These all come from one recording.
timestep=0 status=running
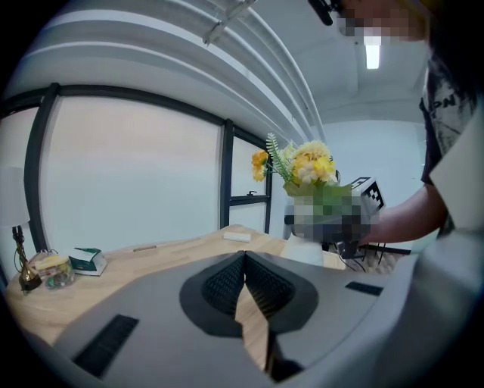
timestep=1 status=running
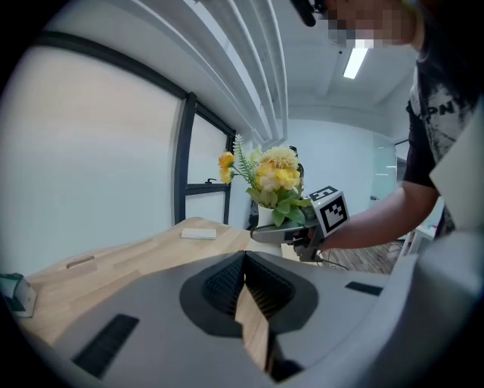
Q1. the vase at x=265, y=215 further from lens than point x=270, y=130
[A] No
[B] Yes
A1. A

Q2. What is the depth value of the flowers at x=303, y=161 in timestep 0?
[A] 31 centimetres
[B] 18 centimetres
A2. B

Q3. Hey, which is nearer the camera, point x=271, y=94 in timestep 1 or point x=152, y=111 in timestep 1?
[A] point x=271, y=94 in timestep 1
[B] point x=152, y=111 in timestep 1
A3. B

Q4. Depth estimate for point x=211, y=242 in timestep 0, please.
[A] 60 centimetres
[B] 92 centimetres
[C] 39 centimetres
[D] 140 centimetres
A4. A

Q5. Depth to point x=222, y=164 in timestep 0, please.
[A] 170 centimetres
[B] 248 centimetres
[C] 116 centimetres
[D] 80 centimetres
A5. C

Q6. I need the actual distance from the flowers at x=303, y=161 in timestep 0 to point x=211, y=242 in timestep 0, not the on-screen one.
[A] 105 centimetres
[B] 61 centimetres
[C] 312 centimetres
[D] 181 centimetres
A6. B

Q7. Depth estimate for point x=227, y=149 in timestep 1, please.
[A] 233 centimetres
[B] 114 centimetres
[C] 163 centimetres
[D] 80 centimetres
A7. C

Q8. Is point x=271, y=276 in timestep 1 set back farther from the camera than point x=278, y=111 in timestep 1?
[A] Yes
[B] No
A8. B

